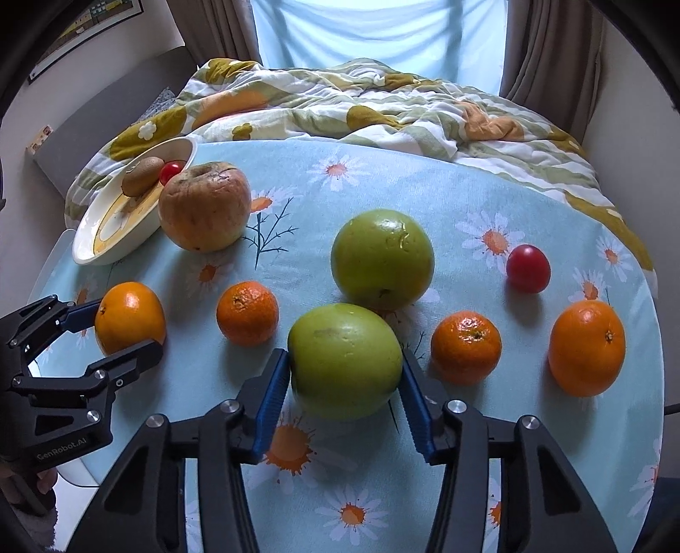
the small green fruit at (345,354)_width (cm): 4.5
the red cherry tomato at (527,266) / the flowered quilt at (492,121) distance (cm): 69.8
